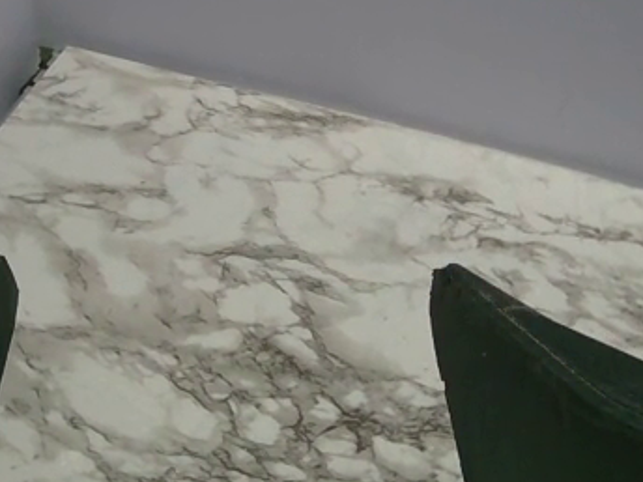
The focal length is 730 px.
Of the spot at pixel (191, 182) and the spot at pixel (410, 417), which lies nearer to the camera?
That's the spot at pixel (410, 417).
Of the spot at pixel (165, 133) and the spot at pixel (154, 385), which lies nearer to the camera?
That's the spot at pixel (154, 385).
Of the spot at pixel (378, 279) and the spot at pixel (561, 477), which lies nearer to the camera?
That's the spot at pixel (561, 477).
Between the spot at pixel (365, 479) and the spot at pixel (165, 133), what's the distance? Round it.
Approximately 35 cm.
